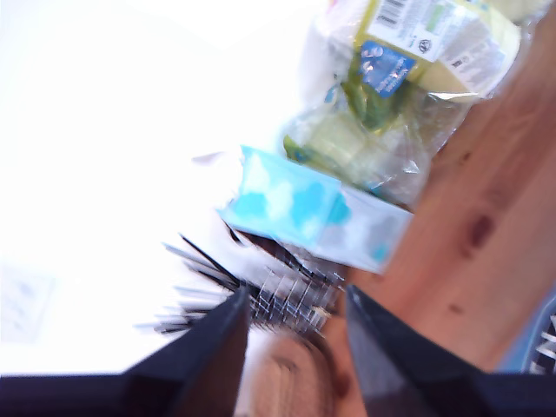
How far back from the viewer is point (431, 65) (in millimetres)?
437

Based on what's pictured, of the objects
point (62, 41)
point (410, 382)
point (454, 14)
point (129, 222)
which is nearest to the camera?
point (410, 382)

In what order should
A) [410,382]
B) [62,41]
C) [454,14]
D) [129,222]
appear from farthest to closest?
1. [129,222]
2. [62,41]
3. [454,14]
4. [410,382]

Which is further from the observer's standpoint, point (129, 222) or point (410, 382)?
point (129, 222)

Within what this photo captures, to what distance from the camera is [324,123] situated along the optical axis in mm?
518

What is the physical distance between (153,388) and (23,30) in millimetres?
553

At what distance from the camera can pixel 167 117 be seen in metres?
0.538

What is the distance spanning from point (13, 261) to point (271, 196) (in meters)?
0.400

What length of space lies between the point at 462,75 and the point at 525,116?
0.084 m

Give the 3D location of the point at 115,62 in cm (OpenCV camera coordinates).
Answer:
(-21.4, -19.2, 50.1)

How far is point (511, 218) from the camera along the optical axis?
421 mm

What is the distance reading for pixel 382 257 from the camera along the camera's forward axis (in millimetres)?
567

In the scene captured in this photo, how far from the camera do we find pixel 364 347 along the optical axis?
107 millimetres

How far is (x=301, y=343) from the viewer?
66.9cm

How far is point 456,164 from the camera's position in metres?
0.508

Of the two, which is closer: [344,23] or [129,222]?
[344,23]

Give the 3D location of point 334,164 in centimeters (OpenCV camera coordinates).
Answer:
(7.0, -6.7, 53.7)

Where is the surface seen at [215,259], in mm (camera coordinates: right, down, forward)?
(-112, 75, 636)

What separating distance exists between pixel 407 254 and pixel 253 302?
9.96 inches

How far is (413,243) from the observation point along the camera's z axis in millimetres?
539

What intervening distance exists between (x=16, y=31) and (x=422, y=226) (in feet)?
1.840

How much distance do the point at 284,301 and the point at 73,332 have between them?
1.132ft

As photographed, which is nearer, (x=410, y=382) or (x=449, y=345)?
(x=410, y=382)
